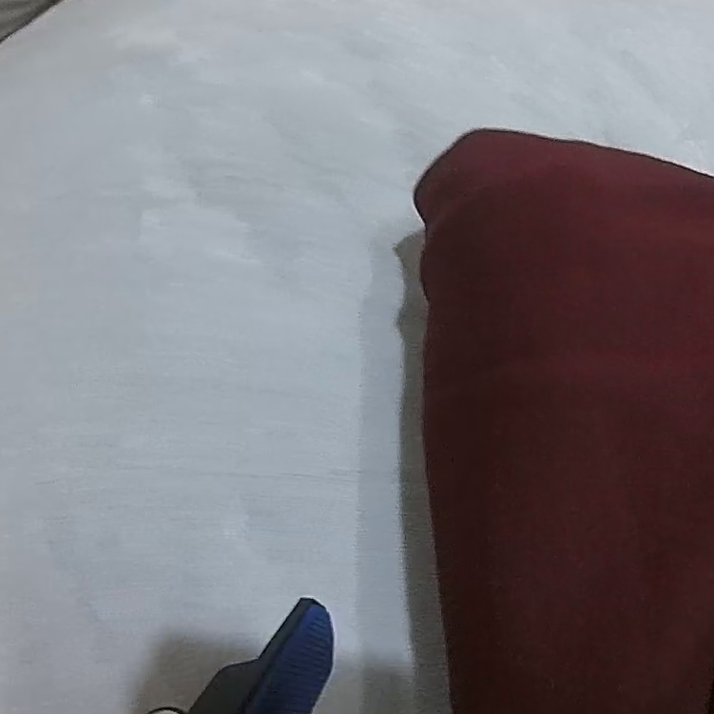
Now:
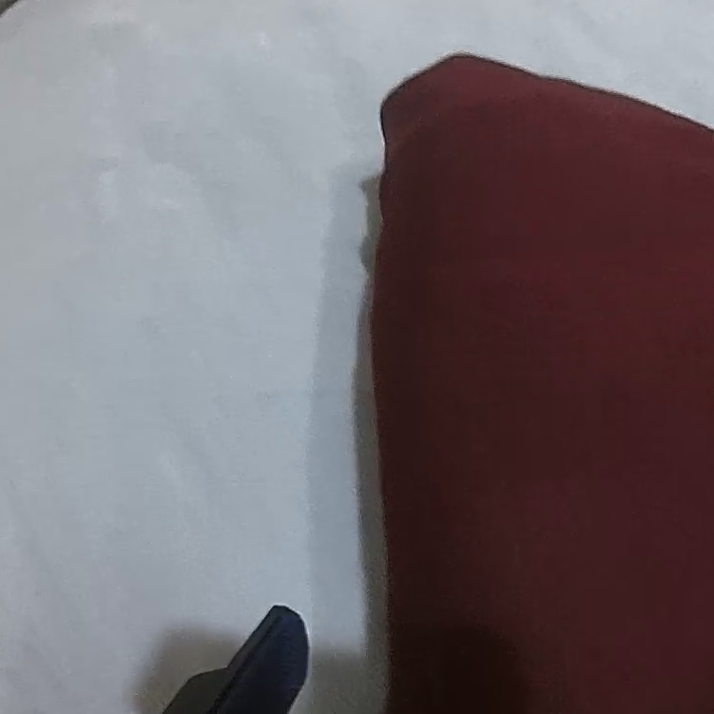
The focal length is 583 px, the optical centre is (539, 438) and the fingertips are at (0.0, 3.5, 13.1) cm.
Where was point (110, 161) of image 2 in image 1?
[151, 196]
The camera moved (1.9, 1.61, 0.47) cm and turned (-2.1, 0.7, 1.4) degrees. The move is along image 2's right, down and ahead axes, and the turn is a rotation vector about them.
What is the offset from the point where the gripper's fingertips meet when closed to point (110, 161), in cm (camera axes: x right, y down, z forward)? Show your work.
In image 1: (151, 196)
Lens distortion: too large to triangulate
Depth ≈ 19.5 cm
Right of the camera ≈ -20.2 cm
Down from the camera ≈ -13.1 cm
From the fingertips = (right, down, depth) - fingertips = (-20.2, -13.1, 19.5) - (0.0, 3.5, 13.1) = (-20.2, -16.6, 6.4) cm
Would the fingertips close on that exact spot? no
